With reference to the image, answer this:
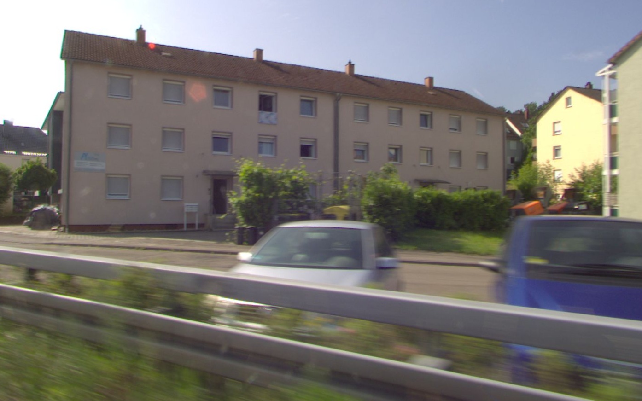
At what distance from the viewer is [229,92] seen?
1059 inches

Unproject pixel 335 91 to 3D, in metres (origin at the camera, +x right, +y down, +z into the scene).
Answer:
(0.91, -6.93, 29.97)

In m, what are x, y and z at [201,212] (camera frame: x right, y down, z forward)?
(-6.94, 0.67, 25.68)

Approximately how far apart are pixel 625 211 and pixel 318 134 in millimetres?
16850

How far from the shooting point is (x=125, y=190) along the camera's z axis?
78.5 ft

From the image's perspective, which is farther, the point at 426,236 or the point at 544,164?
the point at 544,164

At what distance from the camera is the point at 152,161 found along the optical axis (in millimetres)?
24415

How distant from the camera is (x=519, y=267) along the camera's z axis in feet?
14.3

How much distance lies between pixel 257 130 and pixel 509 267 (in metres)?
23.6

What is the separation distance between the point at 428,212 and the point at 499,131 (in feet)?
59.8

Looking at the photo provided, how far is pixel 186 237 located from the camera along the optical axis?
20.1 metres

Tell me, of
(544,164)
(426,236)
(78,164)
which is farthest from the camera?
(544,164)

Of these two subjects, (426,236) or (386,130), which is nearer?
(426,236)

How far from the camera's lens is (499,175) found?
123 ft

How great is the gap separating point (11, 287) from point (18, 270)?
16.1ft

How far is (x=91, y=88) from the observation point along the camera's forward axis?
75.1ft

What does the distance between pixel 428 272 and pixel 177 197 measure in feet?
55.9

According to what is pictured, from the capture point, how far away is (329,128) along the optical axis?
29.9m

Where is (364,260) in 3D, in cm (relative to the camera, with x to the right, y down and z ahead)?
(55, 74, 595)

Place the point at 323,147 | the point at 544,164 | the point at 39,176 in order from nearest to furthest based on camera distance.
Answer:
the point at 323,147
the point at 39,176
the point at 544,164

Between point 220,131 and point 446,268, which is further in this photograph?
point 220,131

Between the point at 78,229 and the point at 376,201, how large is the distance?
15759mm

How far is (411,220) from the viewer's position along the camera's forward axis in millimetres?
21464
